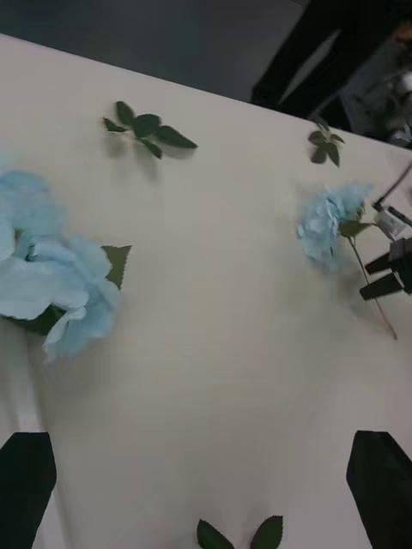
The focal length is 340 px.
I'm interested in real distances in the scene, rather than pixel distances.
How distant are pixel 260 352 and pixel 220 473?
0.488ft

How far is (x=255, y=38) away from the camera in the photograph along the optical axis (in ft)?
7.330

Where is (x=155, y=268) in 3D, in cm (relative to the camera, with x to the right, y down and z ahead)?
(-5.7, -0.8, 39.6)

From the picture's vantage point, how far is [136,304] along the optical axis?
36.7 centimetres

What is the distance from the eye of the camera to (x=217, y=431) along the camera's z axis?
1.209 feet

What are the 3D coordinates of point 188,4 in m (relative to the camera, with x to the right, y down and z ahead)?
(-0.091, -1.571, 1.931)

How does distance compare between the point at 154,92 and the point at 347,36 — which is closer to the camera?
the point at 154,92

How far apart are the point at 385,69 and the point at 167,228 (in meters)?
4.520

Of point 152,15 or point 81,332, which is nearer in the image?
point 81,332

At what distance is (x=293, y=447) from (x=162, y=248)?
0.296 m

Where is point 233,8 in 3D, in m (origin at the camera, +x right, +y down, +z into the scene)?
(0.198, -1.777, 2.213)

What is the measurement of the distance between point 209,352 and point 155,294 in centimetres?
9.2

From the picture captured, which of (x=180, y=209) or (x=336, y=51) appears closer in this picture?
(x=180, y=209)

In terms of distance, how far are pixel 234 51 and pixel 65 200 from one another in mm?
2137

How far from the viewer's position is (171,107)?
503 mm

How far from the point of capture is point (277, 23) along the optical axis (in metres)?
2.489

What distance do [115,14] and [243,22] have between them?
3.396 ft

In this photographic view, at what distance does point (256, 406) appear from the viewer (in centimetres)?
40.7

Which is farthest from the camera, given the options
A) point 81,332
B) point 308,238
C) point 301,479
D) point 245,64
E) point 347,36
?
point 245,64

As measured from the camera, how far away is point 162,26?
173.3cm

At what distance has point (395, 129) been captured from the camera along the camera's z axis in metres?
2.308

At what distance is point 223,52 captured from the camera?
6.445 ft

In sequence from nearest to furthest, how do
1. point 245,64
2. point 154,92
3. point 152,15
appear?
1. point 154,92
2. point 152,15
3. point 245,64
